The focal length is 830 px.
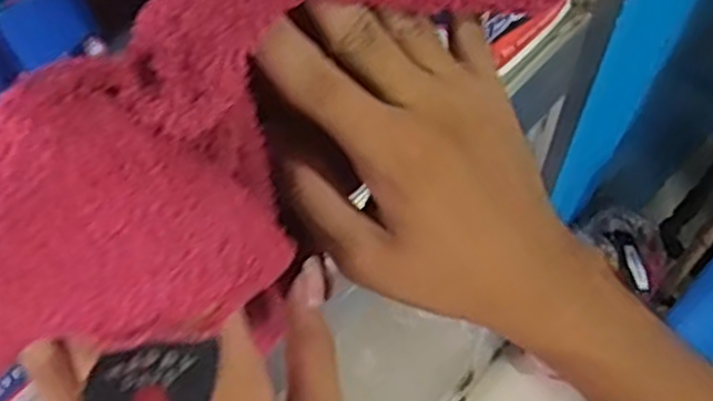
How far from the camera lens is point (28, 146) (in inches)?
8.28

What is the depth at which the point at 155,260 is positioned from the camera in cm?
23.4

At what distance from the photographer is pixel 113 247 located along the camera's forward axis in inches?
9.09

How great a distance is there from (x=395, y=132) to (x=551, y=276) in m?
0.088

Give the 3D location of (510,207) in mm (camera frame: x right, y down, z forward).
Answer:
(59, 3, 311)

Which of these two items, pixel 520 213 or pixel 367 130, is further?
pixel 520 213

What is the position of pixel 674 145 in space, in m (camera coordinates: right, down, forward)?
(0.595, -0.103, 1.504)

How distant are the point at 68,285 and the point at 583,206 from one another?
3.138ft

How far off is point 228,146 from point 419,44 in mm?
77

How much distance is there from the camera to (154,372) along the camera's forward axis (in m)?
0.232

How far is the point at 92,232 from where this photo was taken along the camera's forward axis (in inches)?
8.95

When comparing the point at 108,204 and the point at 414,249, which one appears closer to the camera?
the point at 108,204

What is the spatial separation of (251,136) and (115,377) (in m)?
0.088

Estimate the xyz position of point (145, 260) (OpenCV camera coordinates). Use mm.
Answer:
(-58, 16, 234)

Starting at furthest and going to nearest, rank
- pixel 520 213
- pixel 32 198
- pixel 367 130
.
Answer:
pixel 520 213 > pixel 367 130 > pixel 32 198

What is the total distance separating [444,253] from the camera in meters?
0.296

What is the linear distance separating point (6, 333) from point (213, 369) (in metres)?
0.058

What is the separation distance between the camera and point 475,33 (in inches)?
12.11

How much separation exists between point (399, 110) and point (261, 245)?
0.071 m

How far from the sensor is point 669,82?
149.3 centimetres

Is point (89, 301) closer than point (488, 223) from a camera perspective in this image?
Yes

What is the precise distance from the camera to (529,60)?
1.795 ft

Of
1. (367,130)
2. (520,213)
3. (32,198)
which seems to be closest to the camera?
(32,198)
